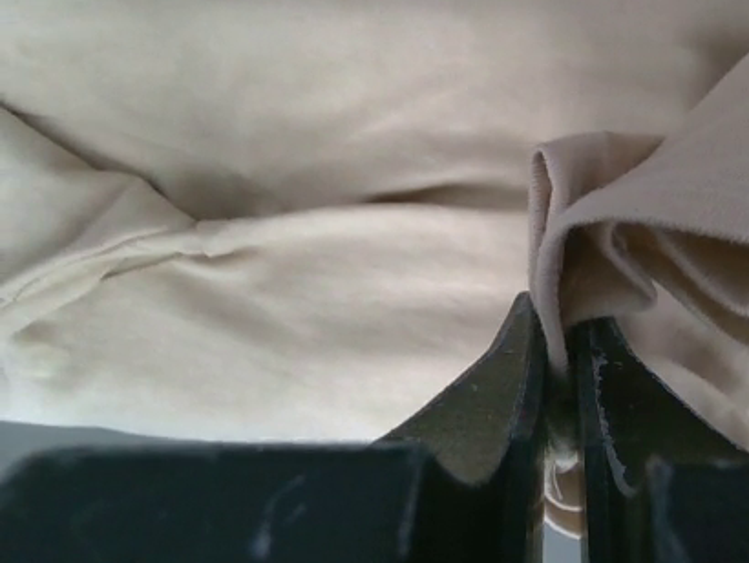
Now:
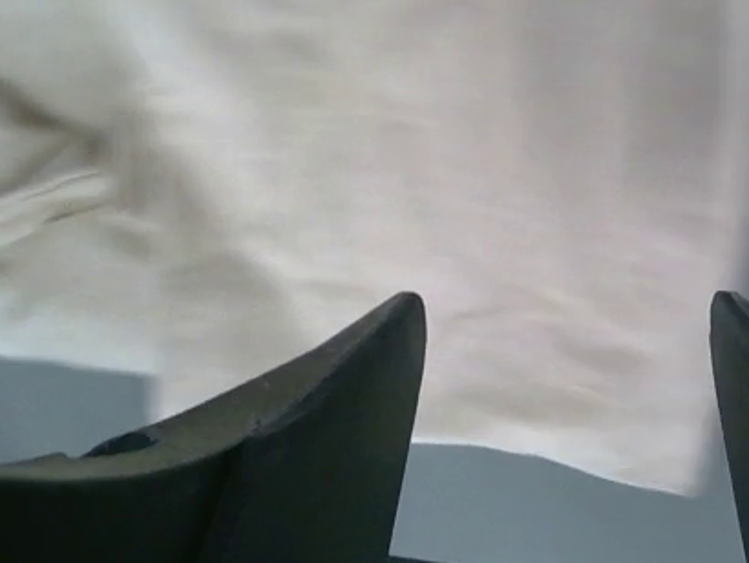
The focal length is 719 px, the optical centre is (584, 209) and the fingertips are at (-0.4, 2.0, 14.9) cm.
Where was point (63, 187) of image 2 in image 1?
[123, 247]
